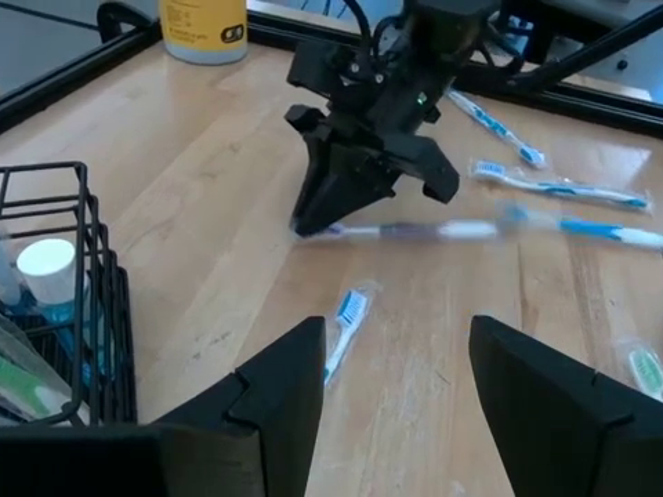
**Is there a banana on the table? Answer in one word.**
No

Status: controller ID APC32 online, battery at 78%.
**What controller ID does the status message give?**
APC32

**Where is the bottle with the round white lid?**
It is in the black wire basket on the left.

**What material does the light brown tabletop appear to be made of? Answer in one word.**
Wood

**Is the loose toothbrush at (420, 231) at a shallower depth than pixel (148, 60)? True or false?**
True

